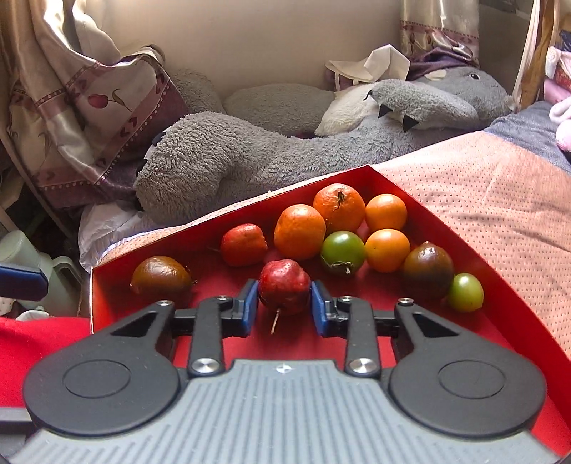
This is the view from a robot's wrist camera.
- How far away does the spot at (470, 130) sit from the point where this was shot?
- 65.4 cm
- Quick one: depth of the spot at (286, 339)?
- 15.0 cm
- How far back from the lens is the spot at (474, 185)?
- 23.3 cm
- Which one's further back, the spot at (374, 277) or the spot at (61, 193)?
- the spot at (61, 193)
